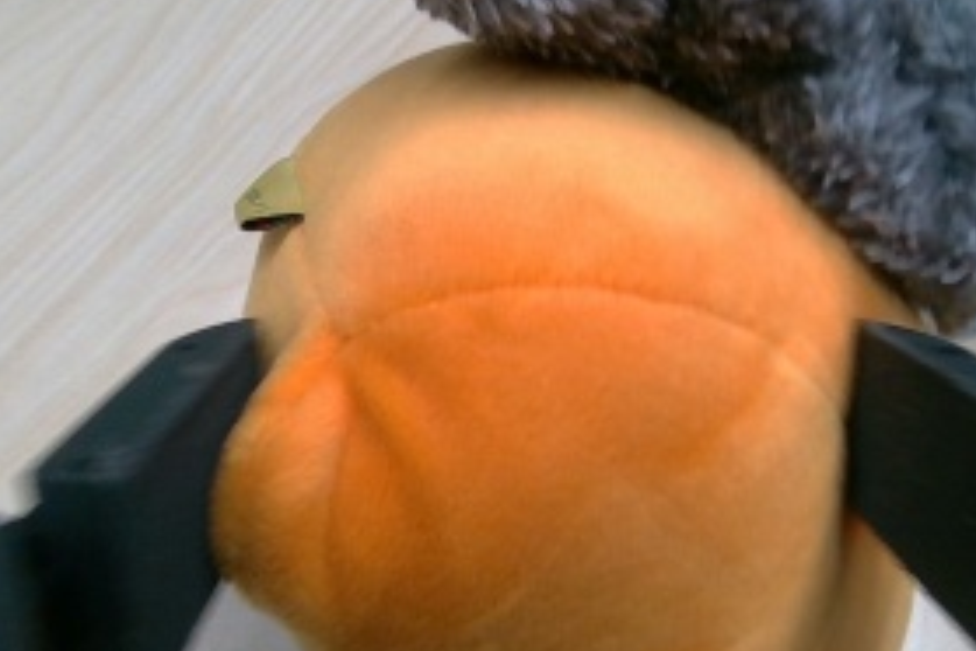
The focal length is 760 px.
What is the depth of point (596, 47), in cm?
9.7
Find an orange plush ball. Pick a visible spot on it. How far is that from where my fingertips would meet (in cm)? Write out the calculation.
Where the fingertips would meet: pixel (551, 362), depth ≈ 11.4 cm
Orange plush ball: pixel (533, 526), depth ≈ 7.4 cm
Forward = object depth - fingertip depth = 7.4 - 11.4 = -4.0 cm
Right of the fingertips ≈ -0.5 cm
Down from the fingertips ≈ 1.3 cm
Straight-line distance = sqrt(forward^2 + right^2 + down^2) = sqrt((-4.0)^2 + (-0.5)^2 + 1.3^2) = 4.2 cm
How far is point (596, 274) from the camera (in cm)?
7.6
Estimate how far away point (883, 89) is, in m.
0.098
